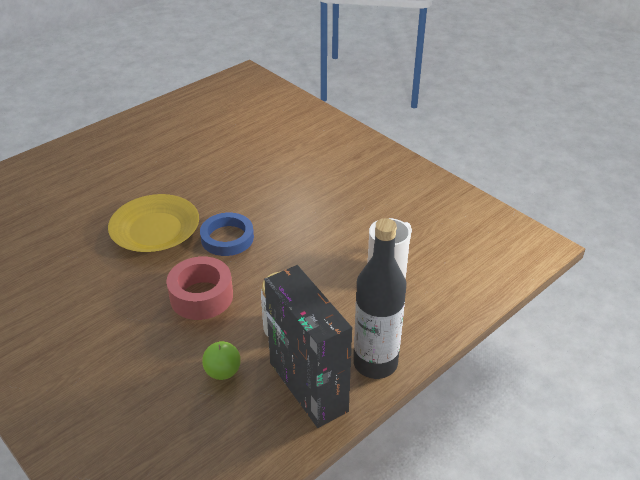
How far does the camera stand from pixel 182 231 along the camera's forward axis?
147.9 cm

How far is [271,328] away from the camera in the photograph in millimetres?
1157

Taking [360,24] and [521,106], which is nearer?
[521,106]

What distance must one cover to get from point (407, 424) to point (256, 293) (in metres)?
0.724

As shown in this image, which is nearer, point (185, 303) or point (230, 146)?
point (185, 303)

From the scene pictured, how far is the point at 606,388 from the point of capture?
195.8 cm

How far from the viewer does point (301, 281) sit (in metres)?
1.095

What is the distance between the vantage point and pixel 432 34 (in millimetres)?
3544

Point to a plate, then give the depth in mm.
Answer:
[153,223], 1503 mm

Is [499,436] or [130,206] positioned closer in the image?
[130,206]

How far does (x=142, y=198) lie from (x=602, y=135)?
6.651ft

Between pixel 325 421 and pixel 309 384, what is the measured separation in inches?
3.24

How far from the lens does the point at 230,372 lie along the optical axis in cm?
118.1

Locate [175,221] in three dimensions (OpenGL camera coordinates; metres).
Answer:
(-0.298, 0.038, -1.508)

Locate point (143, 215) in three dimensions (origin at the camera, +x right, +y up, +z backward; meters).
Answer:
(-0.368, 0.051, -1.522)

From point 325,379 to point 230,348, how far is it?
19.8 cm

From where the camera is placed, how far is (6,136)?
9.443 feet

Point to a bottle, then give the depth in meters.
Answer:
(379, 307), 1.096 meters

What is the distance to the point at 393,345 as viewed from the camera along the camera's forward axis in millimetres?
1164
